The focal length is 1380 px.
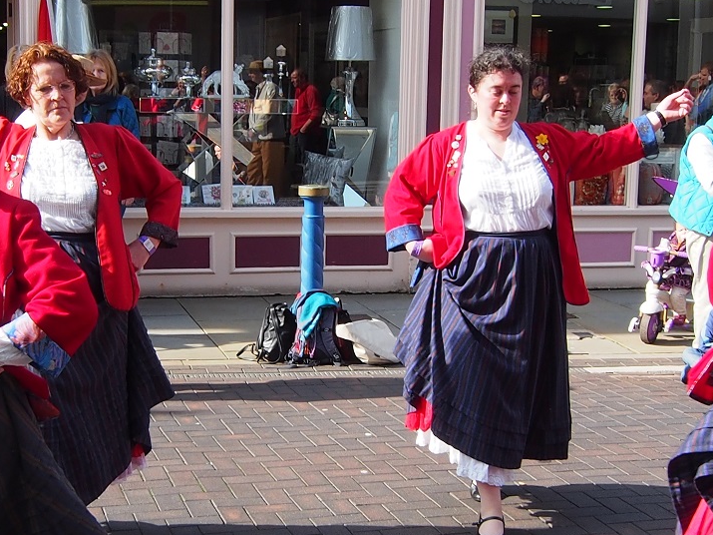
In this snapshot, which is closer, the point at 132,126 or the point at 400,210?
the point at 400,210

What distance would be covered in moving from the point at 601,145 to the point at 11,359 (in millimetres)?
3110

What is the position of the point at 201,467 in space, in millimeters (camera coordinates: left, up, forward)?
(712, -920, 6270)

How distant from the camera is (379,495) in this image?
5.90 meters

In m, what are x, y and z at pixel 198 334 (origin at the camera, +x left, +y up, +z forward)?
(1.08, -0.46, 9.34)

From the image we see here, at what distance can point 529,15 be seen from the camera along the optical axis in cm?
1170

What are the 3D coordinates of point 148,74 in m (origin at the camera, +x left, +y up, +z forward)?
(1.68, 1.54, 11.02)

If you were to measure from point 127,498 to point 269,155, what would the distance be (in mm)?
5829

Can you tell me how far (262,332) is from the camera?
28.9ft

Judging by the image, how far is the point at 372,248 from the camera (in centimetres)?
1114

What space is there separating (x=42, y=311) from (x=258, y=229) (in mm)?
7822

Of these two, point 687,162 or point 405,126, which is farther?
point 405,126

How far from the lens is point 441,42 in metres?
11.1

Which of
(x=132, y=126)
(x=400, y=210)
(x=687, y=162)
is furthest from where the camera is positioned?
(x=132, y=126)

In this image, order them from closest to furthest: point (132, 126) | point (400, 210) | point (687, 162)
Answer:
1. point (400, 210)
2. point (687, 162)
3. point (132, 126)

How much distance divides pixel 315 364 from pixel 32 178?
147 inches

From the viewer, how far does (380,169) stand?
11494mm

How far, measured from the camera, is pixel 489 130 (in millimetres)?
5279

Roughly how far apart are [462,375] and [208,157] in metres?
6.09

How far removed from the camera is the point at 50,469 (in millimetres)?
3345

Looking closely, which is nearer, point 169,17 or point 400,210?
point 400,210

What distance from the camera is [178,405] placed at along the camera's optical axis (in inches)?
294

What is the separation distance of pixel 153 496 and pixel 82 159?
5.01ft
